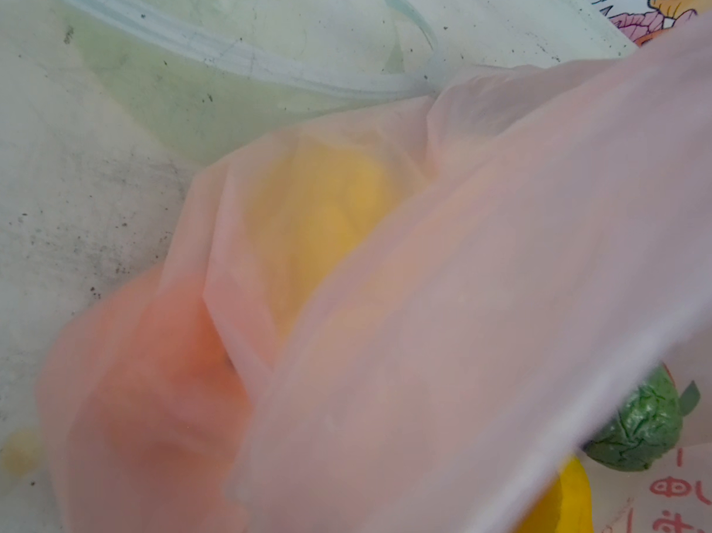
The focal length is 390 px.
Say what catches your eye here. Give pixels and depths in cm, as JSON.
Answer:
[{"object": "avocado", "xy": [634, 426], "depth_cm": 23.0}]

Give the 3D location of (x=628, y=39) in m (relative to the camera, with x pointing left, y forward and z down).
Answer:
(-0.322, 0.525, -0.258)

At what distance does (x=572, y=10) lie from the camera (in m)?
0.442

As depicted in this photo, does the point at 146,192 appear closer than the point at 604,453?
Yes

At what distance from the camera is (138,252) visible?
0.447ft

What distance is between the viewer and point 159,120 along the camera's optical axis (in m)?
0.152

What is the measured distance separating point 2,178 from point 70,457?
8.9 centimetres

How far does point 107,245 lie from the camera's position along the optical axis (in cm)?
13.1

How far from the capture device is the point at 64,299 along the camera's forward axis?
0.119 metres

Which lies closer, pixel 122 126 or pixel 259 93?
pixel 122 126

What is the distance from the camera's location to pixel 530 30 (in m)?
0.375

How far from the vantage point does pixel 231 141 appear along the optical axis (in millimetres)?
170

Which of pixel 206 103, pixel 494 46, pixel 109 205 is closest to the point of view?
pixel 109 205

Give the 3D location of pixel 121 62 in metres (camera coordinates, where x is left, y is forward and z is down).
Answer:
(0.097, 0.149, -0.079)

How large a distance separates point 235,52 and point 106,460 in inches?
6.71

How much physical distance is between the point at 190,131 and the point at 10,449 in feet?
0.404

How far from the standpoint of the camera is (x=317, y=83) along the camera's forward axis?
209mm
